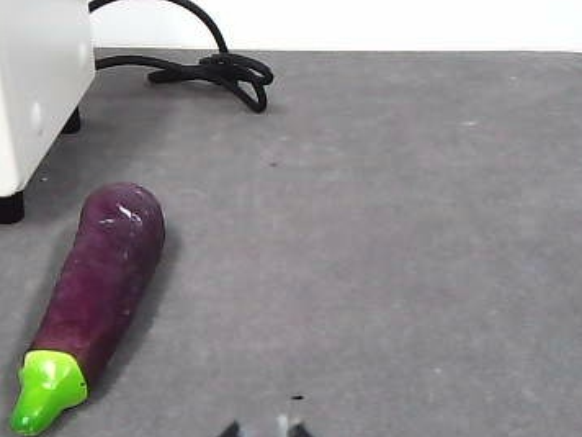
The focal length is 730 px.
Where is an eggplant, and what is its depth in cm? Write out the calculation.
Position in the image: (94, 305)
Edge pixels: (51, 299), (126, 329)
Apparent size = √((126 − 51)² + (329 − 299)²) = 81 px
Real size ≈ 3.4 cm
Depth = focal length × real size / apparent size = 730 × 3.4 / 81 = 30.6 cm
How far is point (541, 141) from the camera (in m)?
0.565
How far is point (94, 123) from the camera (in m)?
0.566
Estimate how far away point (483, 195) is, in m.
0.481
